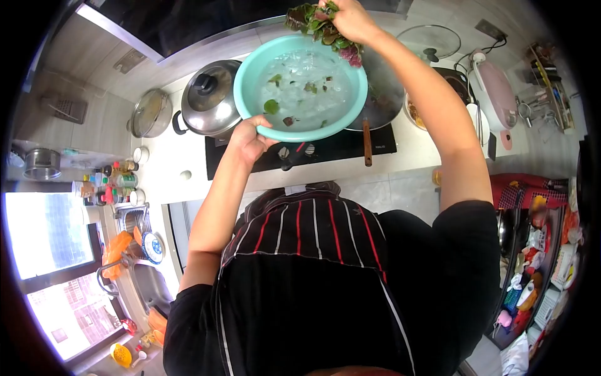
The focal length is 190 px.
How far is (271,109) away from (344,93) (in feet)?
0.582

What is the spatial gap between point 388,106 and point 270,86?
362mm

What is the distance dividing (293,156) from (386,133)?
41.7 centimetres

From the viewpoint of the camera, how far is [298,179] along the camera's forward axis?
0.732m

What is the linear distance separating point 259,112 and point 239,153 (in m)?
0.159

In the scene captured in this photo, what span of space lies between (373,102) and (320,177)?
0.339 meters

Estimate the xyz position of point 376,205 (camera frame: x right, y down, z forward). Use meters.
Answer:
(0.620, 0.163, 1.462)

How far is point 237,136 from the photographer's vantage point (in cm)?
32.9

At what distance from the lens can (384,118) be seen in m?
0.542

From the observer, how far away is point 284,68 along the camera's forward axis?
439mm

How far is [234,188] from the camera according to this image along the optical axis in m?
0.340

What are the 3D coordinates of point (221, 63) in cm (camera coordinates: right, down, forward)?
(-24.9, -39.0, 49.1)

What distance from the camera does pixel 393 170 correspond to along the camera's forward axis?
27.42 inches

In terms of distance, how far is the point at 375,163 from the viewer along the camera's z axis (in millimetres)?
688

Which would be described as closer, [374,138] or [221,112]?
[221,112]

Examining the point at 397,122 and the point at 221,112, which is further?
the point at 397,122

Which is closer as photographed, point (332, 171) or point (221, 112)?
point (221, 112)

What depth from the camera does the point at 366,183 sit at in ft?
4.503

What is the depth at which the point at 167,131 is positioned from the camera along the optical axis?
2.524ft

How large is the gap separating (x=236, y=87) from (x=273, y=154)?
0.376 metres

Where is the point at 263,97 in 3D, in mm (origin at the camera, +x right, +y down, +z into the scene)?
(-91, -221, 450)
